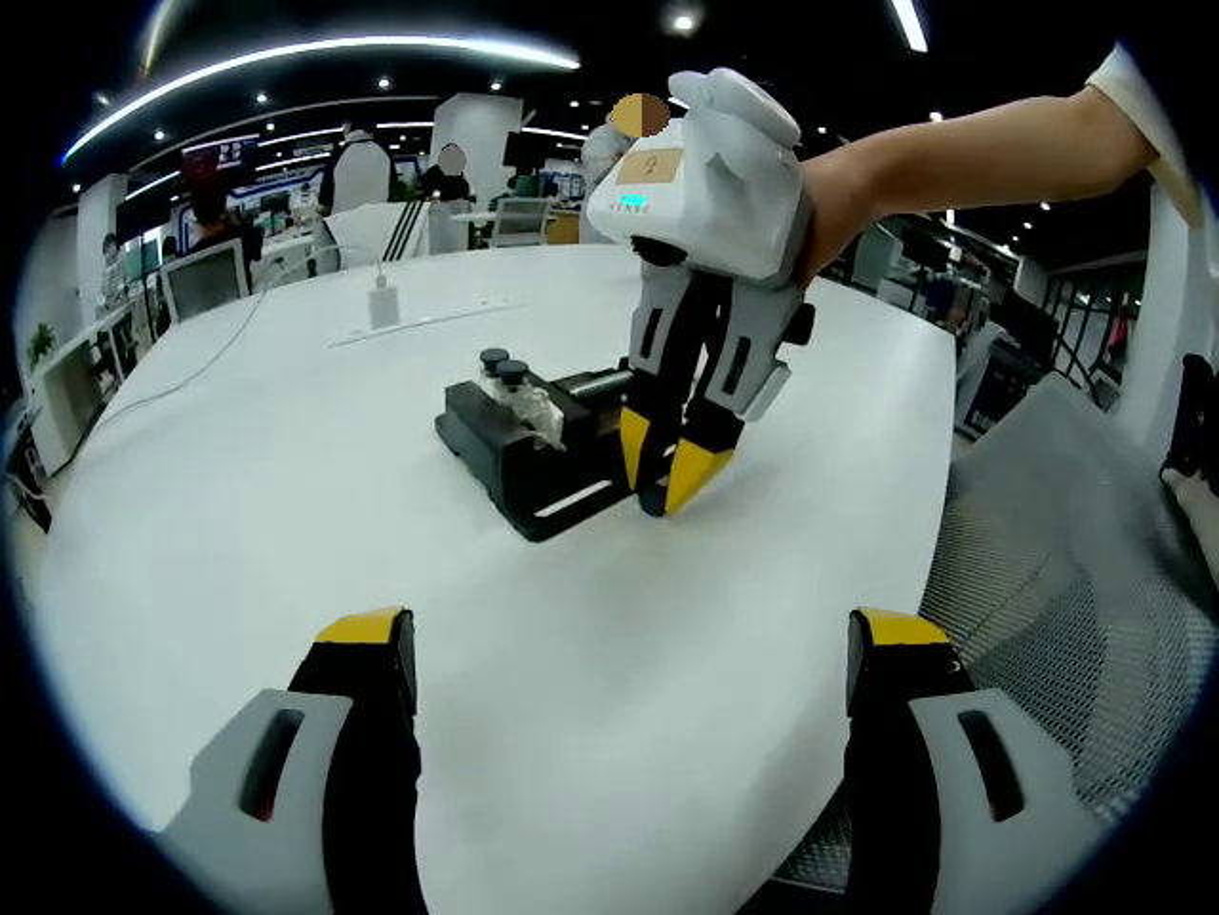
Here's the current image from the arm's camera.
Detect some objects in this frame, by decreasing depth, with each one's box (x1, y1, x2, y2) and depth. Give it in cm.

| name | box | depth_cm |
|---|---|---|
| computer monitor | [901, 231, 949, 273] | 364.4 |
| computer monitor | [503, 132, 552, 172] | 317.4 |
| black mesh office chair | [488, 198, 550, 248] | 284.7 |
| small glass bottle | [476, 347, 510, 402] | 22.9 |
| small glass bottle | [497, 358, 564, 450] | 22.0 |

